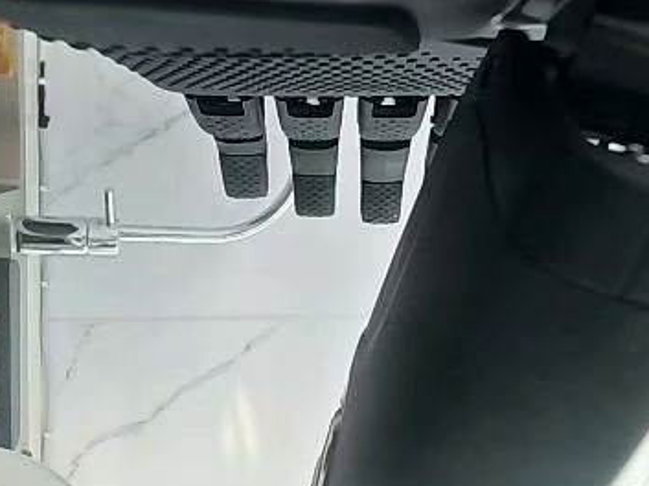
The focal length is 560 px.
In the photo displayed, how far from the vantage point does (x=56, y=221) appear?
59.3 cm

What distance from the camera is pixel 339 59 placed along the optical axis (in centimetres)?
9.4

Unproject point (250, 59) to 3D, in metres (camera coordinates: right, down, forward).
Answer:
(-0.012, -0.031, 0.092)

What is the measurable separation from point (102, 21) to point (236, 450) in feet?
2.794

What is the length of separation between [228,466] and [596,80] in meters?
0.880

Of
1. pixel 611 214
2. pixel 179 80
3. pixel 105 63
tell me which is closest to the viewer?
pixel 611 214

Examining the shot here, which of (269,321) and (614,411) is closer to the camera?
(614,411)

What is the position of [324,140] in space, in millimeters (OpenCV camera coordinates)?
(0, -29, 159)

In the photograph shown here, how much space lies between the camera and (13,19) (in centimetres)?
6.5

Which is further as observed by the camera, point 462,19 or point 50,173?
point 50,173

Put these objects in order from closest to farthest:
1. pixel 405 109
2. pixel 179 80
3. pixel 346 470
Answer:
1. pixel 346 470
2. pixel 179 80
3. pixel 405 109

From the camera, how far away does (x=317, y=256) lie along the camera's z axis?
2.659 ft

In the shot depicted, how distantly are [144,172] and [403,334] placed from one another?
69.8 cm

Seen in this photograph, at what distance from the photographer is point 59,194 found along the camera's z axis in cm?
69.4

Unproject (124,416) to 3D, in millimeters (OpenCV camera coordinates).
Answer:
(-266, 231, 787)

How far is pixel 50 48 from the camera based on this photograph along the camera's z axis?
654mm

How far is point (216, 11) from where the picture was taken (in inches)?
2.38

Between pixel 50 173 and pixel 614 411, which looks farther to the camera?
pixel 50 173

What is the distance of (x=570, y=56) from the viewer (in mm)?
52

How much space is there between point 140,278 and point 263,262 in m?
0.161

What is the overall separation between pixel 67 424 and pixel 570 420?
82.0 centimetres

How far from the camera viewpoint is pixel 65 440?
0.771m
